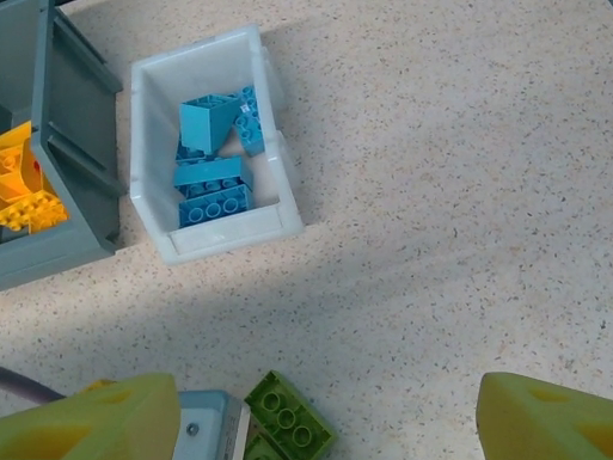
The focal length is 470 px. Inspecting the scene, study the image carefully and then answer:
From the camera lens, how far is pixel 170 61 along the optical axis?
0.41 m

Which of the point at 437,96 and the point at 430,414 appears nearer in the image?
the point at 430,414

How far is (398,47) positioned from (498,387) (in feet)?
1.40

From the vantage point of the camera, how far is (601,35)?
40.2 cm

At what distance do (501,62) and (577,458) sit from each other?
425 millimetres

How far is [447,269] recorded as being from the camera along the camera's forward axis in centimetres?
35.8

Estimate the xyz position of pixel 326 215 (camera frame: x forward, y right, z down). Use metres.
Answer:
(0.401, 0.018, -0.012)

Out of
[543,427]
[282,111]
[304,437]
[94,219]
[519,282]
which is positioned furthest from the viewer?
[282,111]

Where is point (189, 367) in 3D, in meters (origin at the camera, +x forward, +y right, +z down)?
(0.380, -0.094, 0.110)

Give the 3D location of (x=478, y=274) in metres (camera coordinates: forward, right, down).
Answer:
(0.351, 0.130, 0.034)

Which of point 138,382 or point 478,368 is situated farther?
point 478,368

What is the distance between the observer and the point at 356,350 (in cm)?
35.2

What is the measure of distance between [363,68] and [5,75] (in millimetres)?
381

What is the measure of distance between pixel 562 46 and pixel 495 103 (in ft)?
0.28

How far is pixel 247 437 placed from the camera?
1.109 feet

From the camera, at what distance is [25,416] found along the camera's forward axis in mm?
73

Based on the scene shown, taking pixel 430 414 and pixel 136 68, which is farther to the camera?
pixel 136 68

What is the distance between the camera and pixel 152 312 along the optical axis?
16.02 inches

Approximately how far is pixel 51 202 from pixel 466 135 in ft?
1.28

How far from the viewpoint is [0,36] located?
1.510 ft

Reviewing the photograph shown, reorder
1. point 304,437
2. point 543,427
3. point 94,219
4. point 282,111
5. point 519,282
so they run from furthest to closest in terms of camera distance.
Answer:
1. point 282,111
2. point 94,219
3. point 519,282
4. point 304,437
5. point 543,427

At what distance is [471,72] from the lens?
42.0 cm

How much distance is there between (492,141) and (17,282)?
0.43 meters
